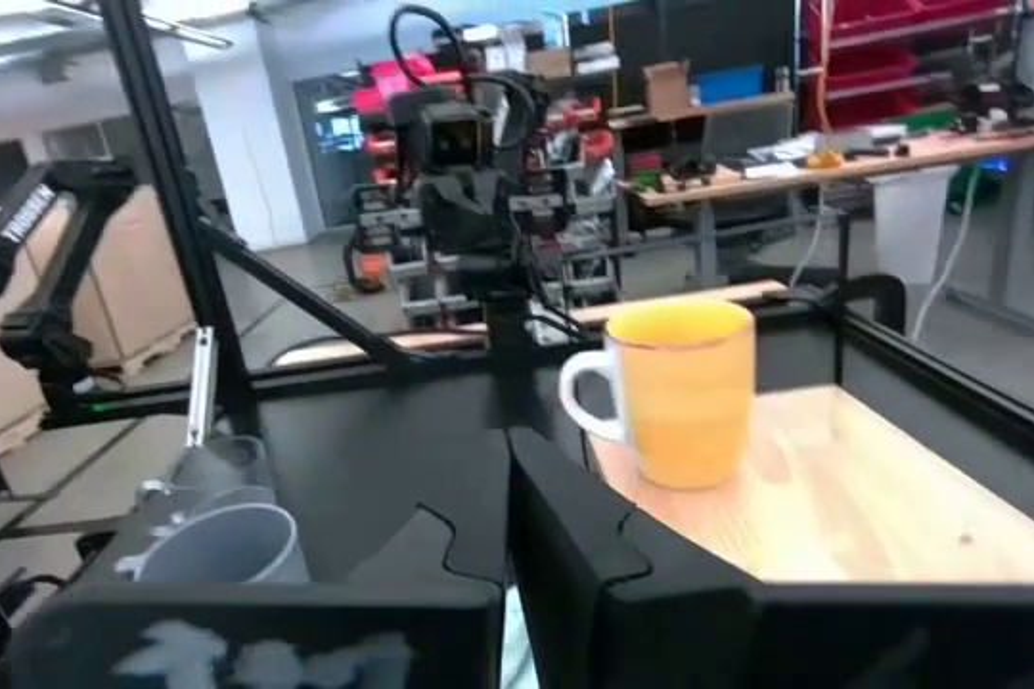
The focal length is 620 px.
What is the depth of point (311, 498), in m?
0.538
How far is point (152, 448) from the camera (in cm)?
266.9
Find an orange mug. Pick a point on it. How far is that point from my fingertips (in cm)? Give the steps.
Where the fingertips would meet: pixel (505, 452), depth ≈ 10.9 cm
Orange mug: pixel (684, 391), depth ≈ 34.9 cm
Ahead = object depth − fingertip depth = 34.9 − 10.9 = 24.0 cm
Right of the fingertips ≈ 12.5 cm
Down from the fingertips ≈ 0.7 cm
Distance = √(ahead² + right² + down²) = √(24.0² + 12.5² + 0.7²) = 27.1 cm
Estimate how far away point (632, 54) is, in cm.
351.4
